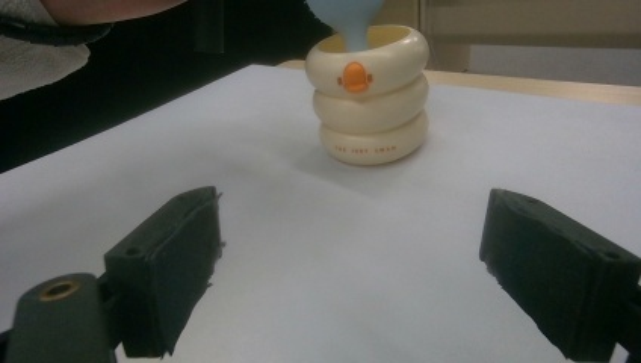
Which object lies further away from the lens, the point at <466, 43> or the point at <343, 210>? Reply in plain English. The point at <466, 43> is further away.
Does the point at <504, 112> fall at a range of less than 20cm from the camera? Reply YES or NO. NO
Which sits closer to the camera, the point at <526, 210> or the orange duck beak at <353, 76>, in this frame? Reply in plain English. The point at <526, 210>, by the look of it.
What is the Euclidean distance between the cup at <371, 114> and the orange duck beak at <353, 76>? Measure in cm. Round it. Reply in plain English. About 3cm apart.
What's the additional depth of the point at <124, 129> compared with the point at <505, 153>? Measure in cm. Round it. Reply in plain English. The point at <124, 129> sits 21cm further back.
